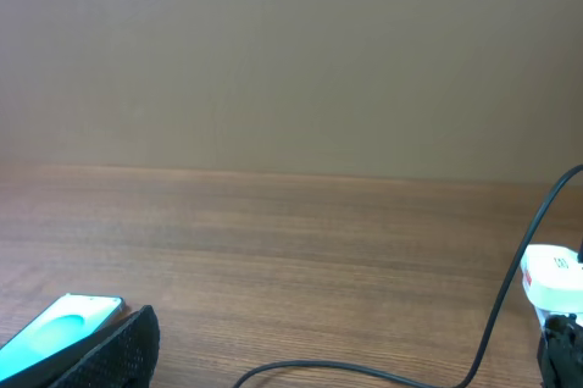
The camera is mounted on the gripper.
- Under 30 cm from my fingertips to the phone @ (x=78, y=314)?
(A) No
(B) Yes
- A
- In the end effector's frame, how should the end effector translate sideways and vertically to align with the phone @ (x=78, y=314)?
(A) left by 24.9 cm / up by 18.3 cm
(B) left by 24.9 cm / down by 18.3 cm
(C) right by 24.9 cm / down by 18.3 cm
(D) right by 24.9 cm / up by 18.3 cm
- B
